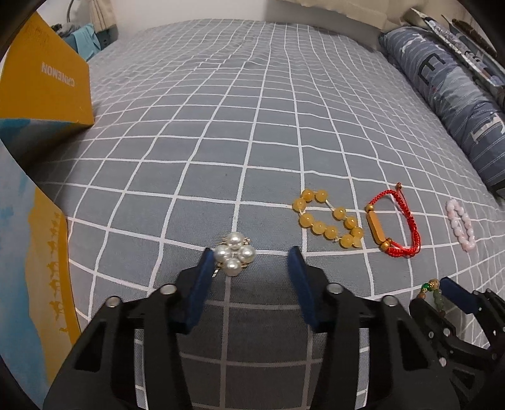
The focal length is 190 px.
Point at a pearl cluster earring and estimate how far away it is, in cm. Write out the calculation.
Position in the image: (235, 252)
Edges: (220, 244), (243, 268)
Apparent span = √((243 − 220)² + (268 − 244)²) = 33 px
Actual span ≈ 2.0 cm
Depth = focal length × actual span / apparent span = 190 × 2.0 / 33 = 11.5 cm
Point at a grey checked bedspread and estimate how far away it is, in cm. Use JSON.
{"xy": [218, 118], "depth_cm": 20.5}
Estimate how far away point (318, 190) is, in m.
0.152
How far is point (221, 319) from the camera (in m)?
0.097
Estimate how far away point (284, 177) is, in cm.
16.0
